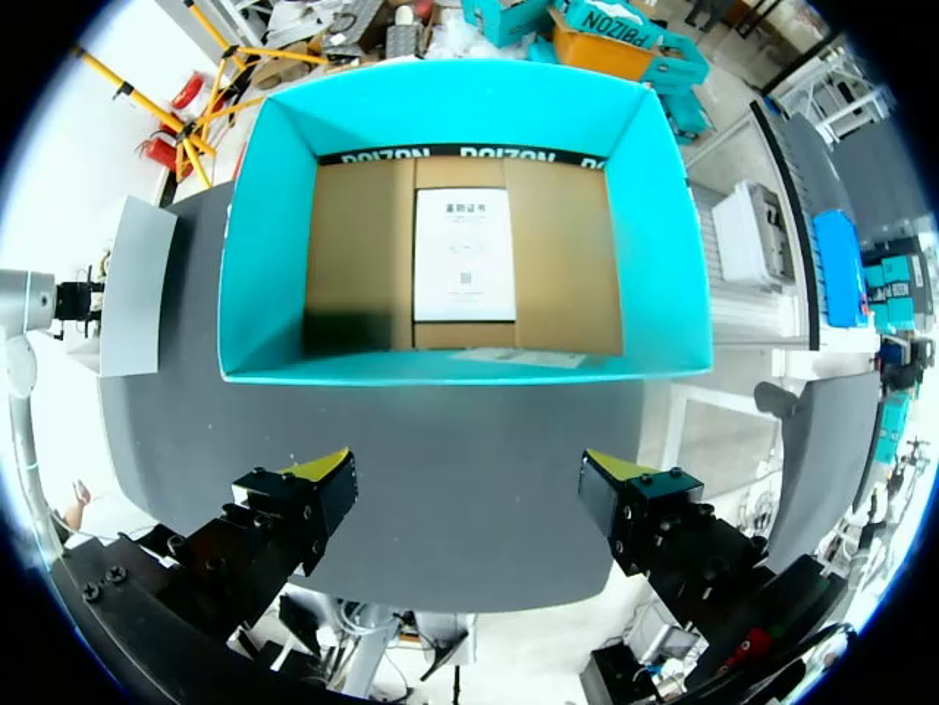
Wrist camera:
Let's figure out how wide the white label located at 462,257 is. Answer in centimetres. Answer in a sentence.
The width of the white label located at 462,257 is 11.4 cm.
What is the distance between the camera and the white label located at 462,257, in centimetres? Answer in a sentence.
The depth of the white label located at 462,257 is 34.7 cm.
